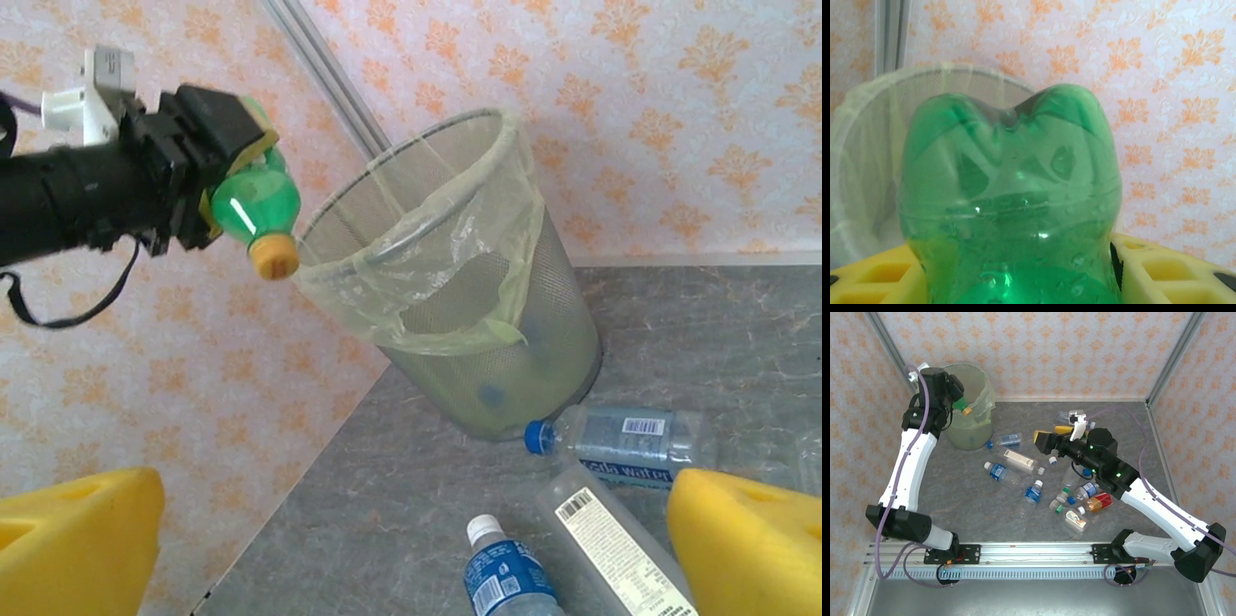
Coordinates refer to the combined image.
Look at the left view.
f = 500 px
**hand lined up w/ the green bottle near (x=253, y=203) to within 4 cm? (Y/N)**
N

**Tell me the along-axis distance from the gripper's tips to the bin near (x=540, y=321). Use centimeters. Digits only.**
35.1

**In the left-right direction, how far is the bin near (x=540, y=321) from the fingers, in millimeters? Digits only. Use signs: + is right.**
116

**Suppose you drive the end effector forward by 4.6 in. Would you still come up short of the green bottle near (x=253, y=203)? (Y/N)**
Y

